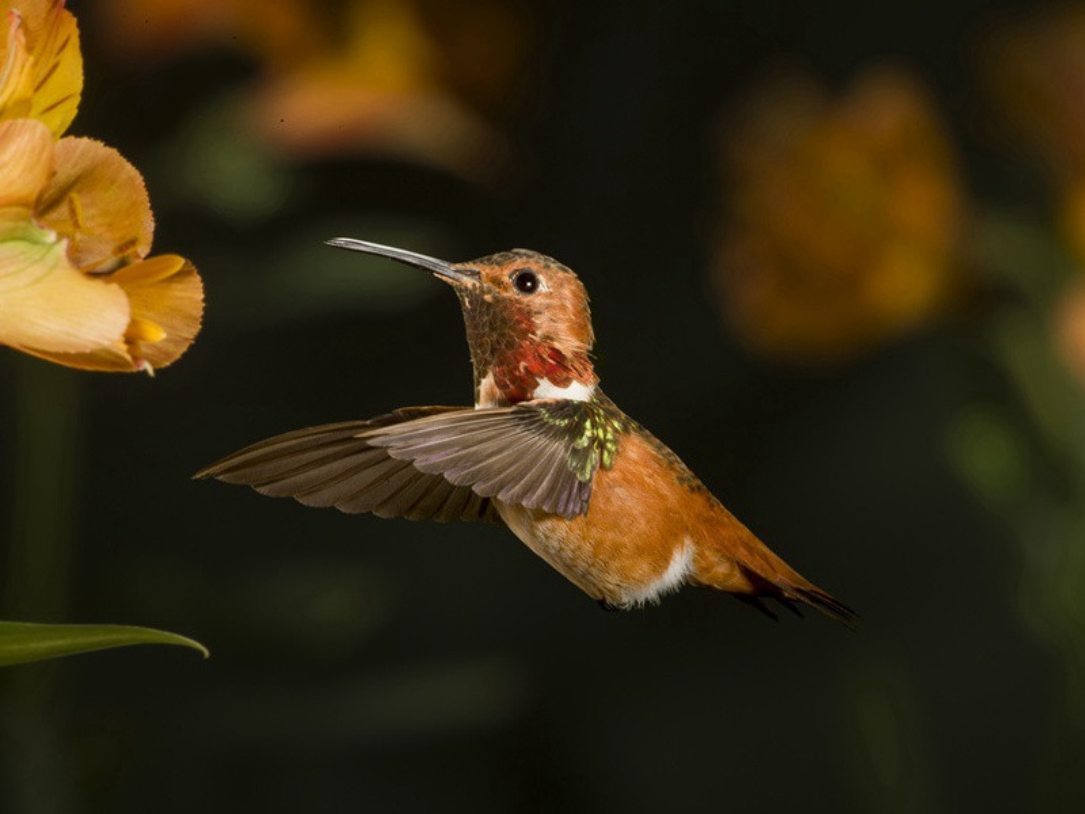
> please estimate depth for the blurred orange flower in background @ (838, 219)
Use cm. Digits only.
31.6
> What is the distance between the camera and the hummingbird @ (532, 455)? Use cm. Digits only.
26.0
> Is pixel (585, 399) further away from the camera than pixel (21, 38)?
yes
